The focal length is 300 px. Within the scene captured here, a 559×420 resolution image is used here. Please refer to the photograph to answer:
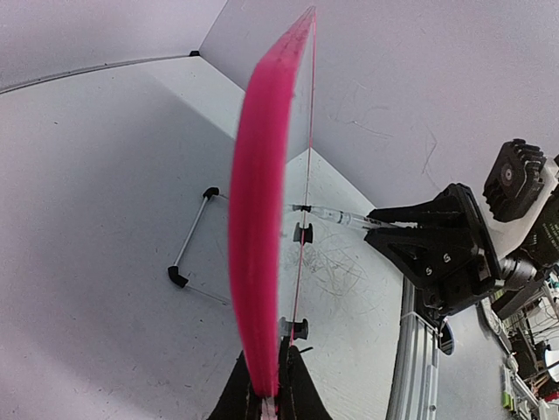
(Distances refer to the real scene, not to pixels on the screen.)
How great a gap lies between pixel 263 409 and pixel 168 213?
0.309 m

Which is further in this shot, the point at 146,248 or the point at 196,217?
the point at 196,217

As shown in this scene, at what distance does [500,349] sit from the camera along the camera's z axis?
66.4cm

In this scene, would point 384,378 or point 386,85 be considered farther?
point 386,85

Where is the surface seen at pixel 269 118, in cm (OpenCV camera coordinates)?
(0.0, -1.2, 4.1)

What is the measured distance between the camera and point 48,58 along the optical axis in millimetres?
344

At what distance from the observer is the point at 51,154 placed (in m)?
0.286

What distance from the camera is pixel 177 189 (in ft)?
1.236

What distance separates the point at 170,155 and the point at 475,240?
1.260 feet

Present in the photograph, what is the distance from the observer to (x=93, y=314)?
22.1cm

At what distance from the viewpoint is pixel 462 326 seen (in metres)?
0.591

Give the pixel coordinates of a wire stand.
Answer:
[177,277]

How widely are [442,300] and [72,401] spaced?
0.310 m

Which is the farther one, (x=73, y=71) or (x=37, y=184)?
(x=73, y=71)

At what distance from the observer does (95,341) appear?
0.207 m

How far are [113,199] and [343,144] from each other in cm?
55.3

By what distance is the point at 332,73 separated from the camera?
0.642 m

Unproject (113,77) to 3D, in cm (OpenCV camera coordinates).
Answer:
(-27.9, -22.4, 44.2)
